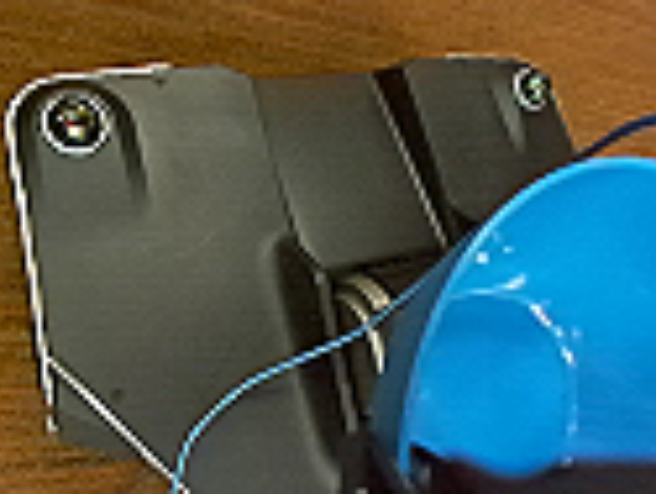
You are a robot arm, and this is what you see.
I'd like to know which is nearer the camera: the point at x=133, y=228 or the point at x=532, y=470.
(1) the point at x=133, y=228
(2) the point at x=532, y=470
(2) the point at x=532, y=470
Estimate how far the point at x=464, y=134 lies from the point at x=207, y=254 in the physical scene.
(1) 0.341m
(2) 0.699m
(1) 0.341m
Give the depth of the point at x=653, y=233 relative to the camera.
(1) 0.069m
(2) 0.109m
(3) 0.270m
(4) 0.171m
(4) 0.171m
